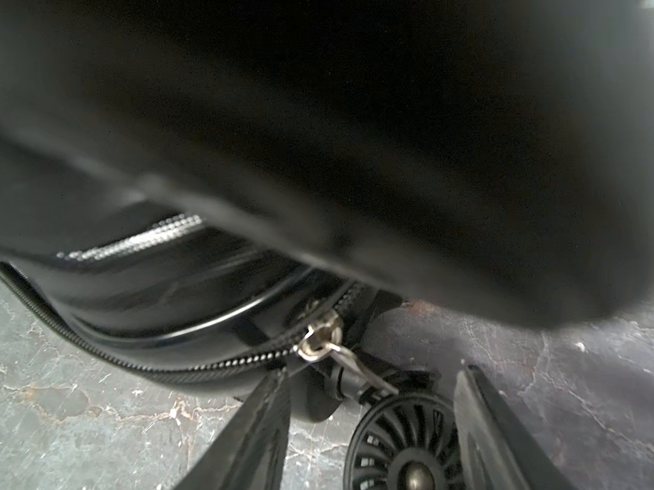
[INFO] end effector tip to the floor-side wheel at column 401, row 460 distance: 0.035 m
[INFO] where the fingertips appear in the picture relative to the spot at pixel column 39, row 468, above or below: above
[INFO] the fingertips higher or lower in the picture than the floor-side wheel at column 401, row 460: higher
